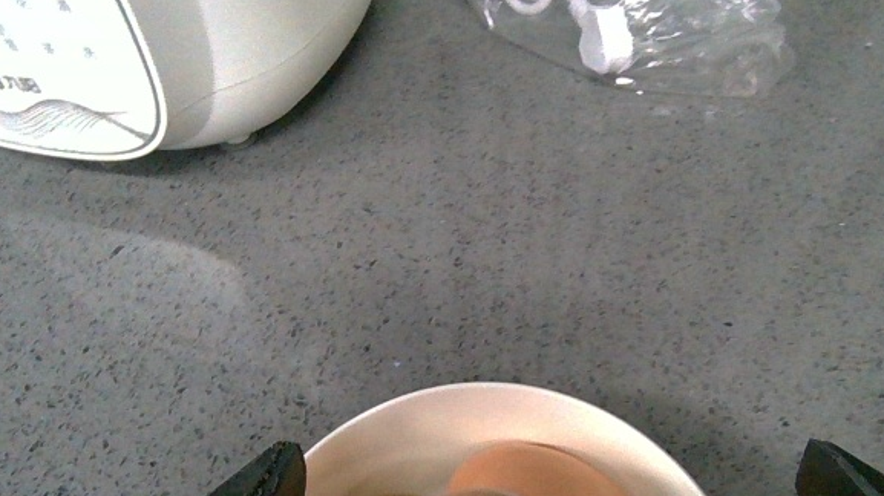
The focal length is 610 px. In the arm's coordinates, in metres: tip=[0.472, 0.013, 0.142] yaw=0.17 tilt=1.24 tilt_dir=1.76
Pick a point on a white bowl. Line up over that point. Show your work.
White bowl: pixel (389, 460)
Going straight down, the gripper lands at: (534, 490)
Offset right in the picture ≈ -0.035 m
Offset up in the picture ≈ 0.027 m
Picture right, in the arm's axes = (cos(yaw), sin(yaw)) = (cos(0.17), sin(0.17)) = (0.986, 0.169)
Picture up, in the arm's axes = (-sin(yaw), cos(yaw)) = (-0.169, 0.986)
Move = offset right * picture right + offset up * picture up = -0.035 * (0.986, 0.169) + 0.027 * (-0.169, 0.986) = (-0.039, 0.021) m
Target = tip + move = (0.472, 0.013) + (-0.039, 0.021) = (0.433, 0.034) m
Length of the move = sqrt((-0.039)^2 + 0.021^2) = 0.044 m
Lined up to begin with (within 0.02 m)? 0.044 >= 0.02, so no
